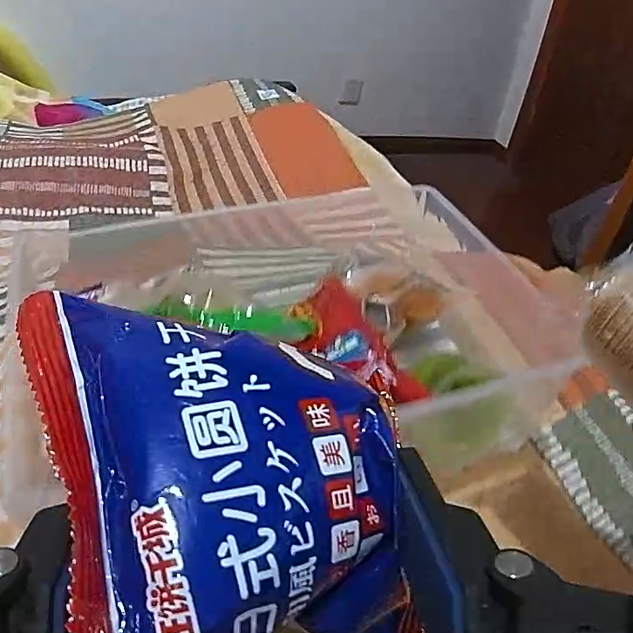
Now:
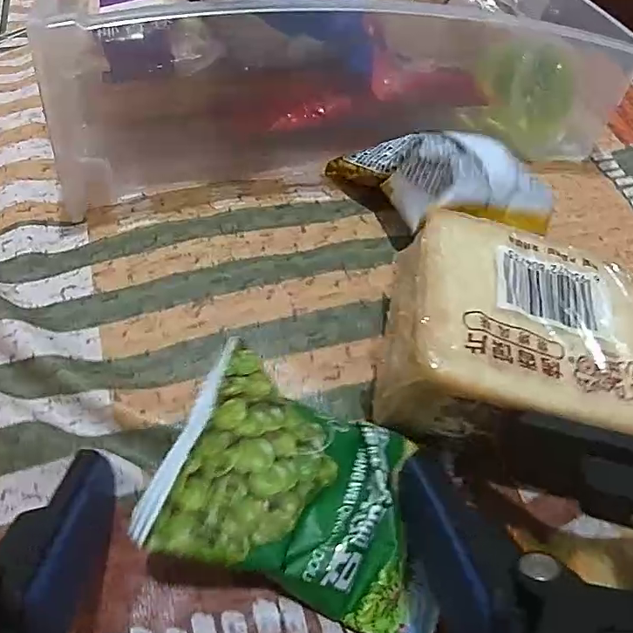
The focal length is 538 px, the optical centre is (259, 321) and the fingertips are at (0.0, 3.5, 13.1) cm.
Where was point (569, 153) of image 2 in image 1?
[507, 442]
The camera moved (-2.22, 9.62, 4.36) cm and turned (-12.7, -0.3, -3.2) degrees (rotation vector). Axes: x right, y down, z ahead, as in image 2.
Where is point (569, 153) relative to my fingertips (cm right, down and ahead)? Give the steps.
In image 1: (507, 442)
Lens distortion: too large to triangulate
Depth ≈ 21.8 cm
Right of the camera ≈ 14.9 cm
Down from the camera ≈ -8.1 cm
Offset = (right, down, depth) - fingertips = (14.9, -8.1, 21.8) - (0.0, 3.5, 13.1) = (14.9, -11.6, 8.7) cm
Is that point where the fingertips would close? no
